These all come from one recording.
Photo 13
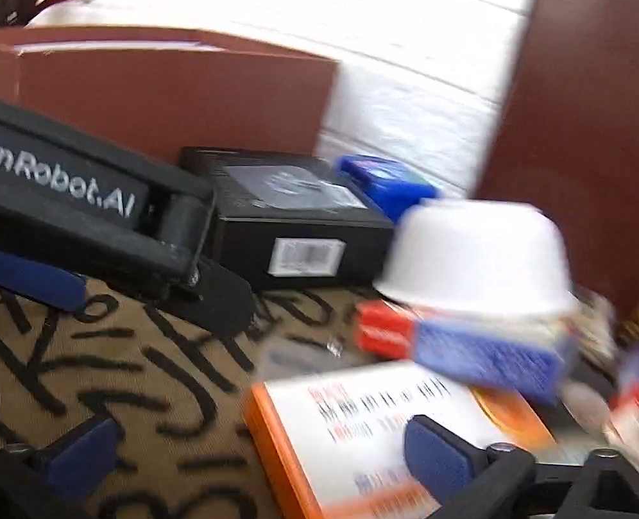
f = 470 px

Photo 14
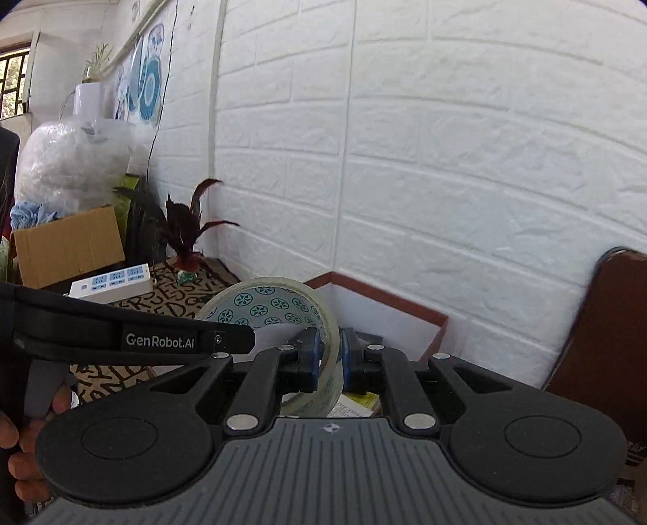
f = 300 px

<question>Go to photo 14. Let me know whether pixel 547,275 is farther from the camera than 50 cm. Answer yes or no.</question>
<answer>no</answer>
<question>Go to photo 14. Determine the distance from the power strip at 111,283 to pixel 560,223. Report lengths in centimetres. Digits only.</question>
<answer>70.7</answer>
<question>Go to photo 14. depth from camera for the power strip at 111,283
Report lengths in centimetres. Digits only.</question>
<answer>47.9</answer>
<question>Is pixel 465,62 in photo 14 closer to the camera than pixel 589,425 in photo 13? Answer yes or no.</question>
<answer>no</answer>
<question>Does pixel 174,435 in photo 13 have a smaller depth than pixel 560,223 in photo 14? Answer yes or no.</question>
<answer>yes</answer>
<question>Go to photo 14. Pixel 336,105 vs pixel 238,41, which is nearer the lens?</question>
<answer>pixel 336,105</answer>
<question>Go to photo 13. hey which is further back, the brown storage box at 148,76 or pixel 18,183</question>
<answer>brown storage box at 148,76</answer>
